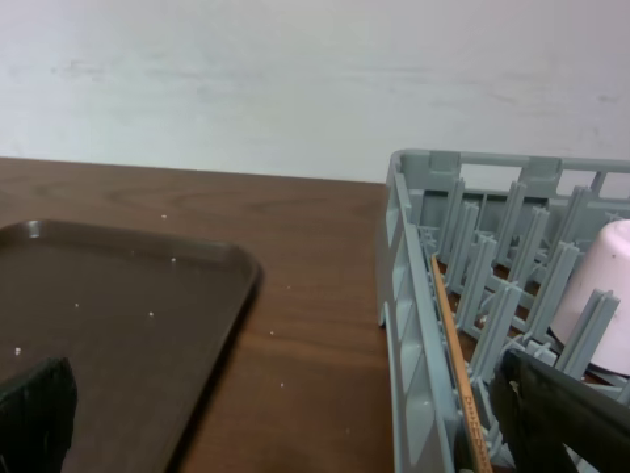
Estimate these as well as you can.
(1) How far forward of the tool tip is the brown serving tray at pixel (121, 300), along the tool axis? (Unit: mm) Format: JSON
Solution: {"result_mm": 248}
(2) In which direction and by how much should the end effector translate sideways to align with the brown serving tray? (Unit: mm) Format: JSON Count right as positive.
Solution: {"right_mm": -140}
